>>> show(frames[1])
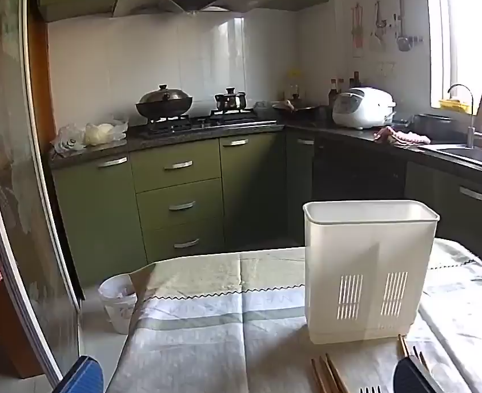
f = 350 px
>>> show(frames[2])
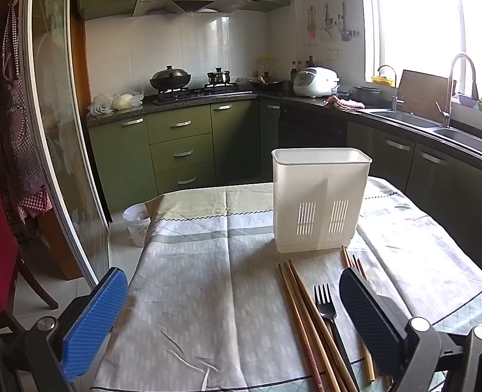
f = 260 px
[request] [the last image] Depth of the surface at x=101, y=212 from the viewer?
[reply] 5.0 ft
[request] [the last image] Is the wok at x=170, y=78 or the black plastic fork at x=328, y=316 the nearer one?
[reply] the black plastic fork
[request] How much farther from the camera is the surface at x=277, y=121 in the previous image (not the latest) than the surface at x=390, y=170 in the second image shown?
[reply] 3.3 ft
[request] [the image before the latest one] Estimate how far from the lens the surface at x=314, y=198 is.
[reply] 6.0 ft
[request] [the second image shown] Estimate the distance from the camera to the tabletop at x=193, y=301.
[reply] 1.1 ft
